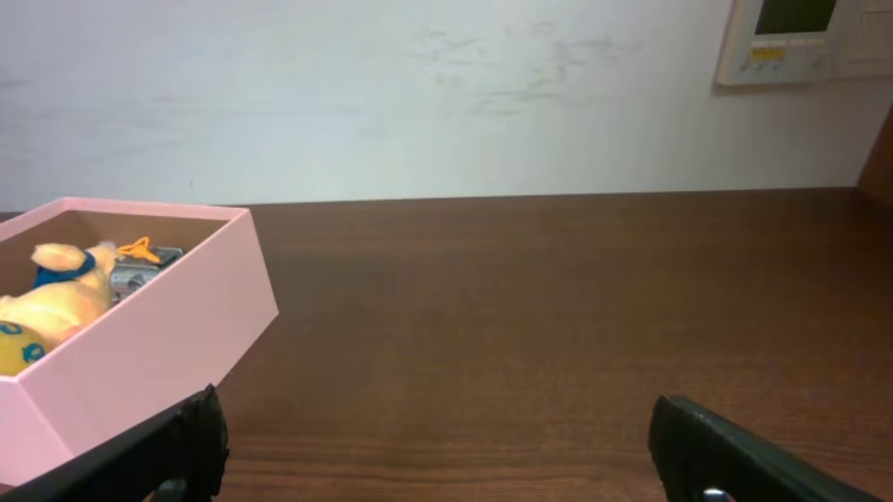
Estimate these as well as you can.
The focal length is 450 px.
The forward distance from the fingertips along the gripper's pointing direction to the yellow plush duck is 21.1 centimeters.
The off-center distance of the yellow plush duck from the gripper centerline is 27.9 centimeters to the left.
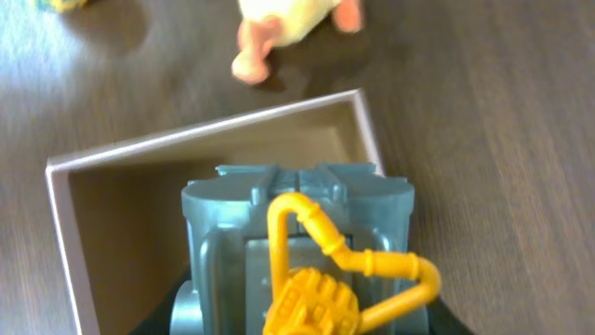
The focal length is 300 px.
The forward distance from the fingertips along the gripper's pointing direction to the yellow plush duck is 19.4 centimeters.
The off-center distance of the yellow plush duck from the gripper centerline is 1.3 centimeters to the left.
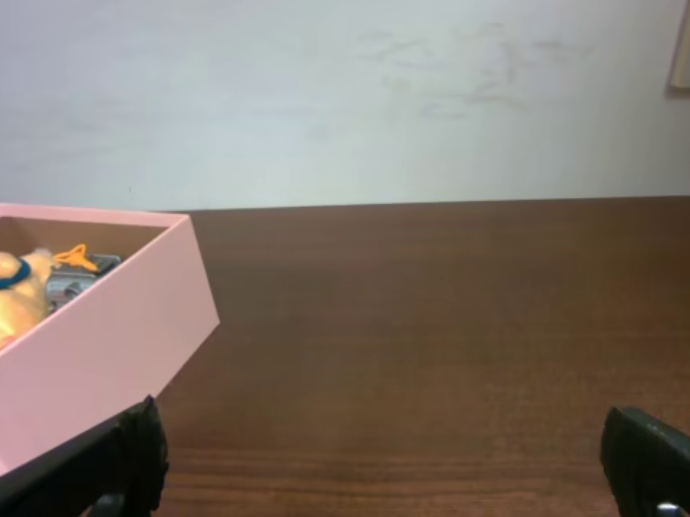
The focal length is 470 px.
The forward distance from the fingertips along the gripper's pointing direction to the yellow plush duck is 21.1 centimeters.
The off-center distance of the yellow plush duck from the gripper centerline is 27.9 centimeters to the left.
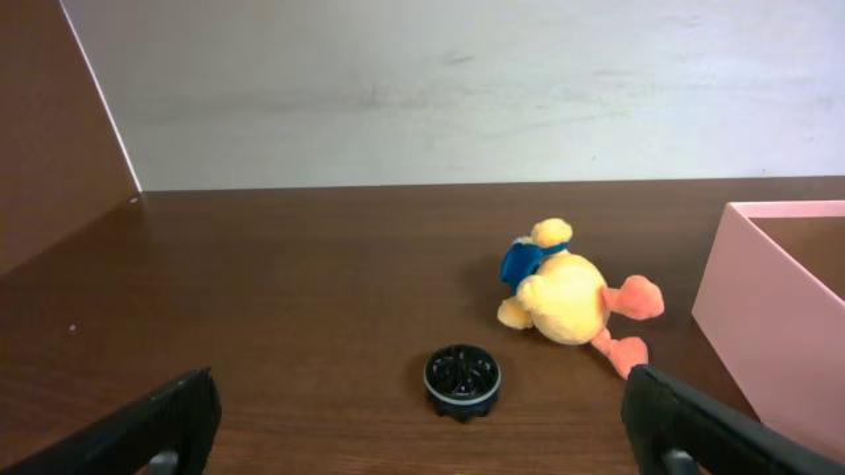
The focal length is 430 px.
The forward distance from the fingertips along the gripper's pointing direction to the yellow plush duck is 18.4 centimeters.
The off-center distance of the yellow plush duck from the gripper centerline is 10.0 centimeters to the right.
